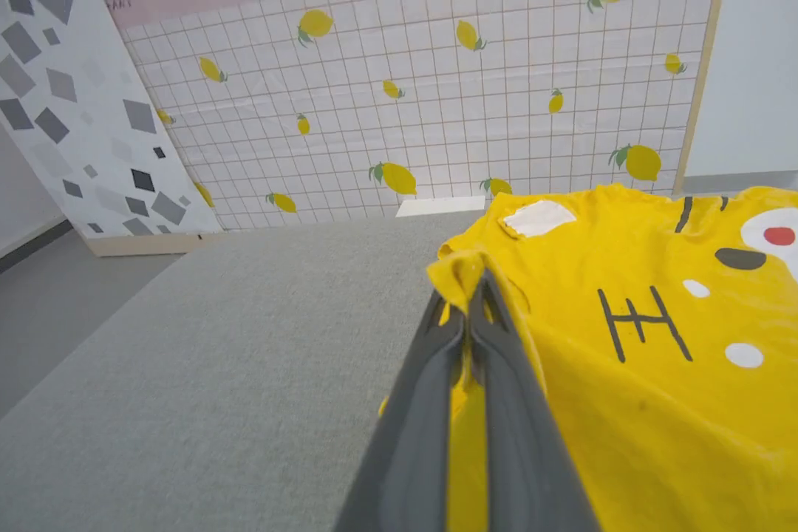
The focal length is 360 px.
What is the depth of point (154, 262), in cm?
115.1
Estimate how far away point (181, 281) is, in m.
0.386
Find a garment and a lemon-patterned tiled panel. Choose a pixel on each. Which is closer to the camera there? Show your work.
Garment: pixel (706, 413), depth ≈ 18.2 cm
Lemon-patterned tiled panel: pixel (425, 111), depth ≈ 83.1 cm
Comparison: 18.2 < 83.1
Closer to the camera: garment
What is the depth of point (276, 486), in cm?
18.7
